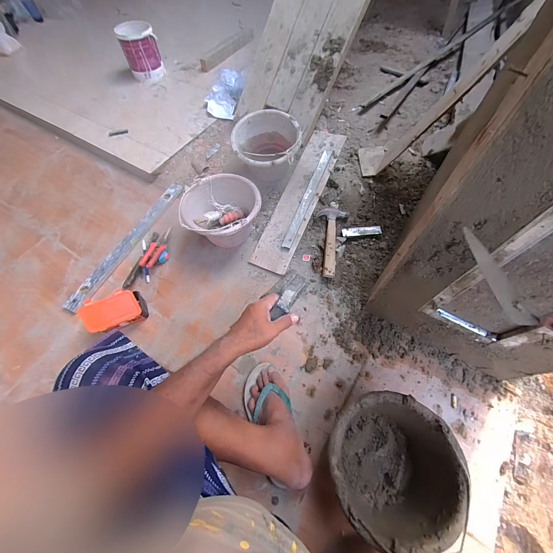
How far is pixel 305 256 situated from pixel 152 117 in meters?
1.01

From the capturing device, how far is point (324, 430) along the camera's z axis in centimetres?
64.1

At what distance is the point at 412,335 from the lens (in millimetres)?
732

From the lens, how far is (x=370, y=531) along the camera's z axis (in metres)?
0.43

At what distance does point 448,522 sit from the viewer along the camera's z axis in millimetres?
445

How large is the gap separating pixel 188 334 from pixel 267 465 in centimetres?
41.4

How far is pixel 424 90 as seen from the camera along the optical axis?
1206 millimetres

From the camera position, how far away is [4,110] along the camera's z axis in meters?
1.23

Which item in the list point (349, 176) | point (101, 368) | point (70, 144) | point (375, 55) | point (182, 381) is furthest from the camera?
point (375, 55)

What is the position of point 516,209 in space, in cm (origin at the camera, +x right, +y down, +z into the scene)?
(32.8, -9.2, 33.4)

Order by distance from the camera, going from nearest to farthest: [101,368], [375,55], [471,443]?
[101,368], [471,443], [375,55]

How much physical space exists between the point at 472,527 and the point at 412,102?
1530 mm

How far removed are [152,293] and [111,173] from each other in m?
0.61

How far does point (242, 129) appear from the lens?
91.2cm

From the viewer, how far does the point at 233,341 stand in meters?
0.42

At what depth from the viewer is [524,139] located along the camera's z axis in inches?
10.93

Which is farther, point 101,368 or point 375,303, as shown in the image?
point 375,303

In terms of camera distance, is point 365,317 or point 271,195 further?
point 271,195

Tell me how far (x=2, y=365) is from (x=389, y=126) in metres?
1.65

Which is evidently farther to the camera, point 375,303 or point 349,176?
point 349,176

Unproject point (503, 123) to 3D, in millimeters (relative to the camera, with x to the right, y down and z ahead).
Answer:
(259, -174, 278)

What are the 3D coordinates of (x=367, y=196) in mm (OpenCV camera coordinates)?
(334, -291, 897)

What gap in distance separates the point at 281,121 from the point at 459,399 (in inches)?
41.50
